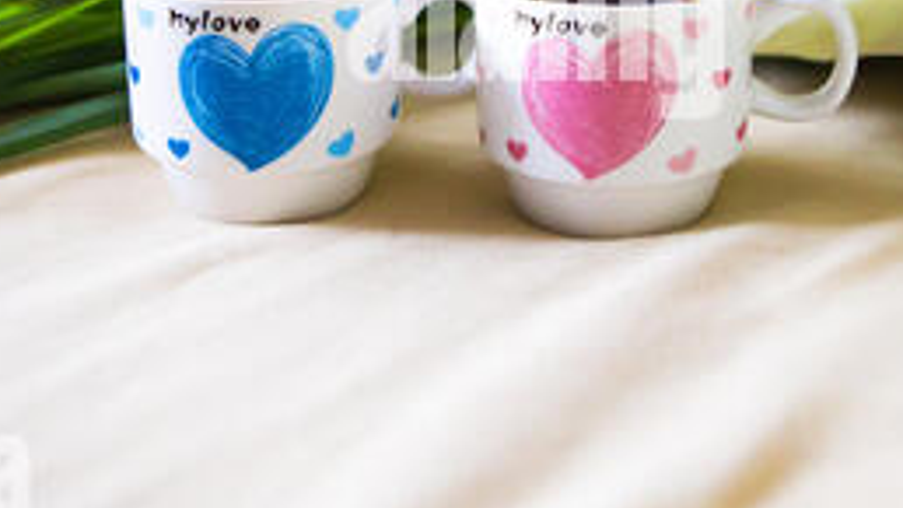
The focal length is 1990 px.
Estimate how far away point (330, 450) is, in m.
0.486
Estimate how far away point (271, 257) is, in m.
0.568
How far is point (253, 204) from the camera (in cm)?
58.6
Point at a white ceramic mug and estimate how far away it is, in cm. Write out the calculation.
Position in the image: (628, 82)
Opposite edges: (481, 99), (855, 54)
Size in pixels = √((855 - 481)² + (99 - 54)²) = 377 px
True size ≈ 10.9 cm
Depth = focal length · true size / size in pixels = 1990 · 10.9 / 377 = 57.5 cm
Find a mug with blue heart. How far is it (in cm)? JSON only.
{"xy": [267, 68], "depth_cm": 57.1}
